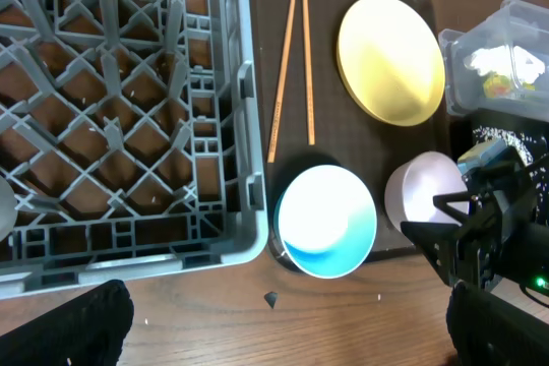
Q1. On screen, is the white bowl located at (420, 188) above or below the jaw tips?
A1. above

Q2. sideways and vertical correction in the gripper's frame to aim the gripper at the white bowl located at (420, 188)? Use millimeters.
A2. 176mm to the right, 123mm down

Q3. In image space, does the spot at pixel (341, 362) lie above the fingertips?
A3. no

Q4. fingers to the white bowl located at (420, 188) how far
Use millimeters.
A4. roughly 380mm

